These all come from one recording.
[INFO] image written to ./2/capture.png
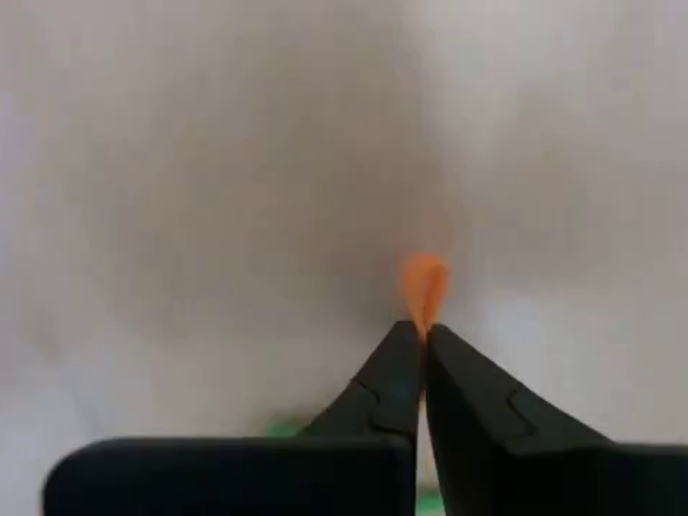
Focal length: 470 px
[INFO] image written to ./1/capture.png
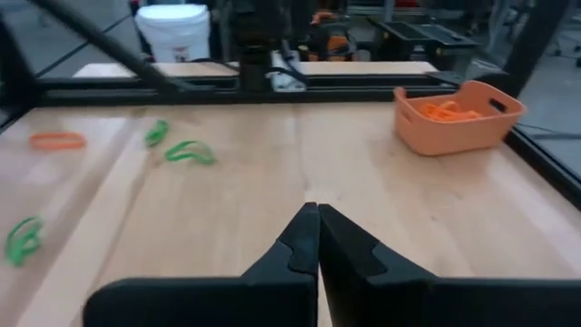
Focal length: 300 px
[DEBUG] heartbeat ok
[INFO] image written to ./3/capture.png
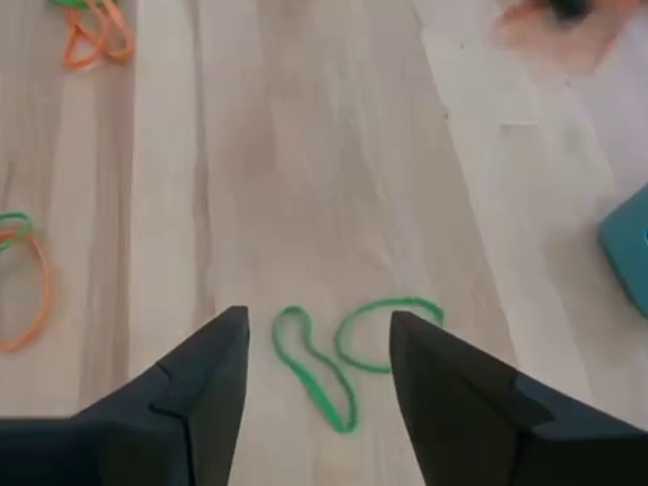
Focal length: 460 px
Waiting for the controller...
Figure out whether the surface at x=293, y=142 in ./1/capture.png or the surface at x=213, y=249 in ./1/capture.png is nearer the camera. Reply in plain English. The nearer to the camera, of the surface at x=213, y=249 in ./1/capture.png and the surface at x=293, y=142 in ./1/capture.png, is the surface at x=213, y=249 in ./1/capture.png.
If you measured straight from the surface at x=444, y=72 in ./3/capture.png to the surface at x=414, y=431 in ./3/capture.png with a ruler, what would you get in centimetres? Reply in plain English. The distance separating the surface at x=444, y=72 in ./3/capture.png and the surface at x=414, y=431 in ./3/capture.png is roughly 35.6 cm.
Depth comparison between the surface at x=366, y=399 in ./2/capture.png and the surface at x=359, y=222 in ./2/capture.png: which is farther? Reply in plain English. Of the surface at x=366, y=399 in ./2/capture.png and the surface at x=359, y=222 in ./2/capture.png, the one sitting further away is the surface at x=359, y=222 in ./2/capture.png.
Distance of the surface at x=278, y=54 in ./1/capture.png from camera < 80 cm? Yes
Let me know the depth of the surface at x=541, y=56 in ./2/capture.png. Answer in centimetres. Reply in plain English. The distance between the lens and the surface at x=541, y=56 in ./2/capture.png is 8.9 cm.
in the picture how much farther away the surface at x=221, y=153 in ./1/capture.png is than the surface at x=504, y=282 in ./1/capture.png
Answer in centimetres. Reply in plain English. From the camera, the surface at x=221, y=153 in ./1/capture.png is more distant than the surface at x=504, y=282 in ./1/capture.png by 35.4 cm.
